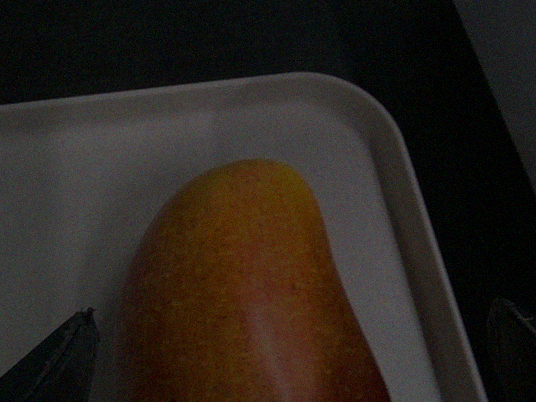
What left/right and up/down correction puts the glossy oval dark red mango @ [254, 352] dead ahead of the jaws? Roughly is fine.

left: 7 millimeters and down: 6 millimeters

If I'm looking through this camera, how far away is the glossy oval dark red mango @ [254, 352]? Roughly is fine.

~99 millimeters

